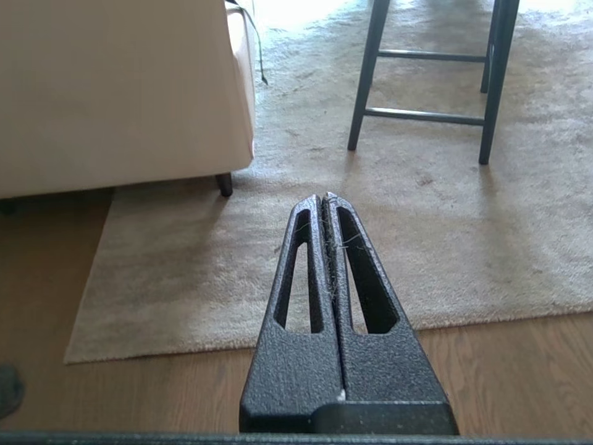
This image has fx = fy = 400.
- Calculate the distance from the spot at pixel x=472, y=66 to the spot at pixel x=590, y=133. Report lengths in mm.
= 461
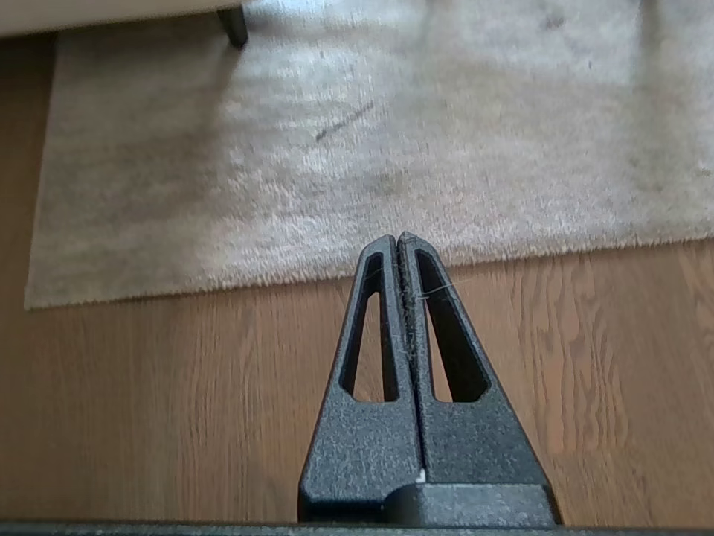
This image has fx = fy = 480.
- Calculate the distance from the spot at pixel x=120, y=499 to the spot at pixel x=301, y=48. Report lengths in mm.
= 757
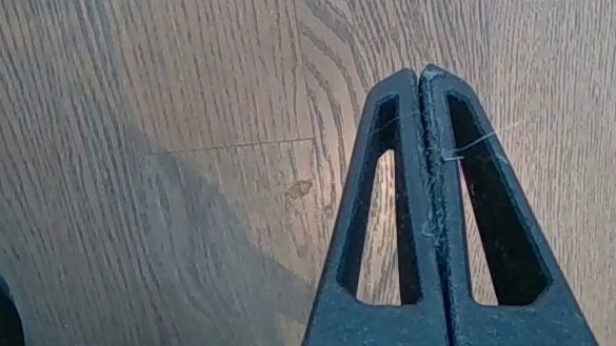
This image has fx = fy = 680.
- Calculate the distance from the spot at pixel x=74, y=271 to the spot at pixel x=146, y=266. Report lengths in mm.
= 58
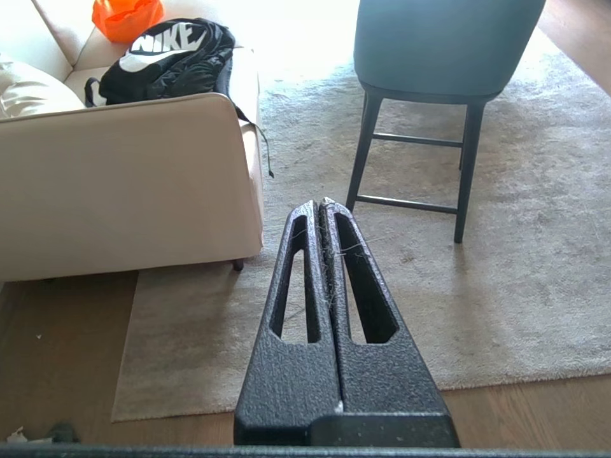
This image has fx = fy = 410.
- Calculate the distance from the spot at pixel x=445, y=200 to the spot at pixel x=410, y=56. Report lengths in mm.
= 661
